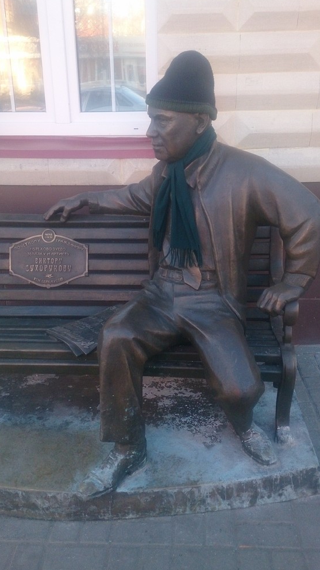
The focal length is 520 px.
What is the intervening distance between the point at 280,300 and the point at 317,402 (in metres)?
1.12

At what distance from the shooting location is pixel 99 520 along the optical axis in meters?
2.48

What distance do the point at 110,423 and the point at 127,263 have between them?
1.11 m

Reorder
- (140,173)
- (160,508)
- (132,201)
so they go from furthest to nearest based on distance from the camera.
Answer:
(140,173), (132,201), (160,508)

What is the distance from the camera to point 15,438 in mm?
2816

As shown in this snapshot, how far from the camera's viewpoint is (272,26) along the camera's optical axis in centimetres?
340

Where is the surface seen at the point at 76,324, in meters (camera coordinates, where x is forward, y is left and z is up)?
(3.00, 0.48, -0.23)

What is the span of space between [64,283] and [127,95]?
61.4 inches

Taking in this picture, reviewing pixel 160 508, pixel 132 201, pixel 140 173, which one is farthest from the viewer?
pixel 140 173

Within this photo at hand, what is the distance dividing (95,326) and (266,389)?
1164 mm

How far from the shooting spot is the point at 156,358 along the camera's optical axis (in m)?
2.72

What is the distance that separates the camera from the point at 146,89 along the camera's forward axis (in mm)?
3807

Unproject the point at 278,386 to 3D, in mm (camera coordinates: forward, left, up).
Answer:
(2689, -612, -520)

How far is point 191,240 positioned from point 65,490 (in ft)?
4.41

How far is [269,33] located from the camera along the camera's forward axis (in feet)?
11.2

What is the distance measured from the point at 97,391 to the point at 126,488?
2.90ft

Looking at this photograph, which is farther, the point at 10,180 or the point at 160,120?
the point at 10,180

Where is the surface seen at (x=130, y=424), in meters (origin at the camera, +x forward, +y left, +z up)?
(2.48, 0.14, -0.66)

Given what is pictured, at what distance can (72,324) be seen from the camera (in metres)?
3.02

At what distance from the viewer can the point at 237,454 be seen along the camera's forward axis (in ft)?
8.69

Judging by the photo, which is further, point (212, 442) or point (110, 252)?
point (110, 252)

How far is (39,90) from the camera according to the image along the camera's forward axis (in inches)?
155

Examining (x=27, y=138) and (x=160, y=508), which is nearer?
(x=160, y=508)
